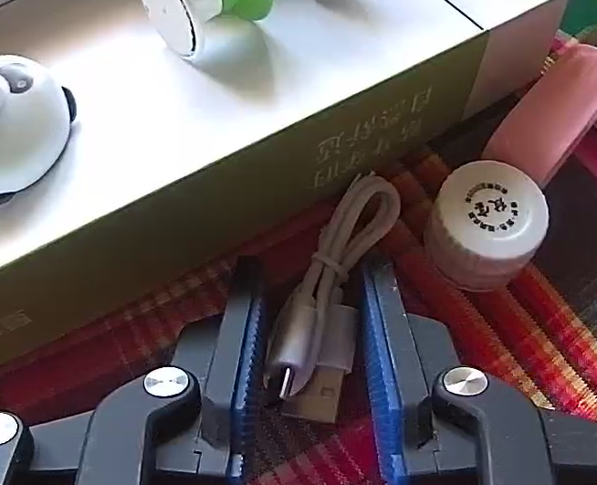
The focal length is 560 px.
Using depth, how far is the white bottle cap at 486,218 from the panda toy at 2,131?
[A] 18.0 cm
[B] 12.4 cm
B
Who is nearer to the camera, the panda toy at 2,131 or the green-sided box at 93,241?
[A] the green-sided box
[B] the panda toy
A
what's the gap in depth from pixel 33,255 to pixel 400,121
[A] 16.2 cm
[B] 7.6 cm
[C] 3.6 cm
[D] 1.7 cm
C
